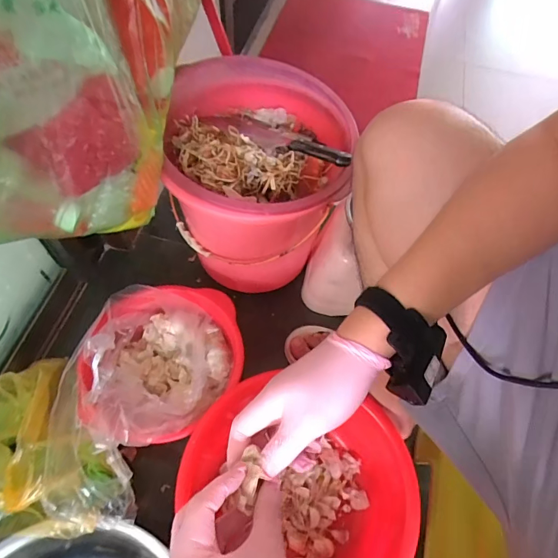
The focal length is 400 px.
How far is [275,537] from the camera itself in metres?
0.281

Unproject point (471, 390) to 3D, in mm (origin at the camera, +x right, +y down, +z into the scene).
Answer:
(197, 114, 410)

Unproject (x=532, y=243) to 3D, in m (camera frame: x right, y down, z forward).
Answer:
(0.214, -0.030, 0.339)

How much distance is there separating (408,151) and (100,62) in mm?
293

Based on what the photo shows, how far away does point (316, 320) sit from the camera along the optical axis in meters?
0.868

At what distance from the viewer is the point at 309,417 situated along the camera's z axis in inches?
12.04

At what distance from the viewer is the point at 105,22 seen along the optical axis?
1.099ft

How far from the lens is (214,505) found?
0.915 ft

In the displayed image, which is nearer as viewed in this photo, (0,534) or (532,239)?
(532,239)

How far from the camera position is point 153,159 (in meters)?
0.457

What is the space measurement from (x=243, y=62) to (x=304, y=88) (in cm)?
11.9

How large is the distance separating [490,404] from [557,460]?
2.75 inches

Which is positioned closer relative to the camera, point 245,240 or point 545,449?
point 545,449

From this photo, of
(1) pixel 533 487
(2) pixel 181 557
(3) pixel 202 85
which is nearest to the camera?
(2) pixel 181 557

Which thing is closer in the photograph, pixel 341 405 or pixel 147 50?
pixel 341 405

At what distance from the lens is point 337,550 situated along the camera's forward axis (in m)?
0.641

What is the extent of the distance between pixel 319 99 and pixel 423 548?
2.499 ft

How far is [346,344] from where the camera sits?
0.313m

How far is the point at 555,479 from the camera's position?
0.327 m

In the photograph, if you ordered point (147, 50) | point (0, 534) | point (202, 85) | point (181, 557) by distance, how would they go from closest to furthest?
point (181, 557)
point (147, 50)
point (0, 534)
point (202, 85)

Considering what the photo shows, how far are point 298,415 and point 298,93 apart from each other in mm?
623

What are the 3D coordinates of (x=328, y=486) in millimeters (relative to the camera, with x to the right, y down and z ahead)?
(83, 352, 679)

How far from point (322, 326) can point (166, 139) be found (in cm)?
47.5
